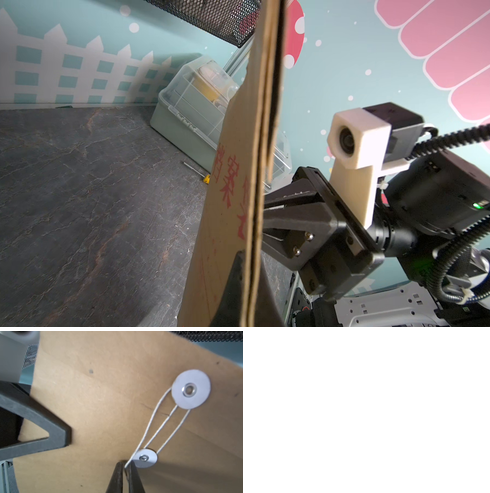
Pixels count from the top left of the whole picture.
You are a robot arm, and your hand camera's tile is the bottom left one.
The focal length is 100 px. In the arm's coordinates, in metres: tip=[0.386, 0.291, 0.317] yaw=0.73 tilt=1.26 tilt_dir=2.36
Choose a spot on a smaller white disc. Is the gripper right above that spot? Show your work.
Smaller white disc: at (146, 458)
Spot straight below the gripper: (125, 470)
Error right in the image ≈ 0.020 m
Error up in the image ≈ 0.005 m
Image right, in the arm's axes = (cos(yaw), sin(yaw)) = (cos(0.73), sin(0.73)) = (0.745, 0.667)
Image up, in the arm's axes = (-sin(yaw), cos(yaw)) = (-0.667, 0.745)
Move = error right × image right + error up × image up = 0.020 × (0.745, 0.667) + 0.005 × (-0.667, 0.745) = (0.012, 0.017) m
New position = tip + move = (0.386, 0.291) + (0.012, 0.017) = (0.398, 0.308) m
Length of the move = √(0.012² + 0.017²) = 0.021 m
Lined up (within 0.02 m)? 0.021 ≥ 0.02, so no
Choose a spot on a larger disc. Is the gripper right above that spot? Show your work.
Larger disc: at (191, 389)
Spot straight below the gripper: (125, 470)
Error right in the image ≈ 0.055 m
Error up in the image ≈ 0.024 m
Image right, in the arm's axes = (cos(yaw), sin(yaw)) = (cos(0.73), sin(0.73)) = (0.745, 0.667)
Image up, in the arm's axes = (-sin(yaw), cos(yaw)) = (-0.667, 0.745)
Move = error right × image right + error up × image up = 0.055 × (0.745, 0.667) + 0.024 × (-0.667, 0.745) = (0.025, 0.055) m
New position = tip + move = (0.386, 0.291) + (0.025, 0.055) = (0.411, 0.346) m
Length of the move = √(0.025² + 0.055²) = 0.060 m
Lined up (within 0.02 m)? 0.060 ≥ 0.02, so no
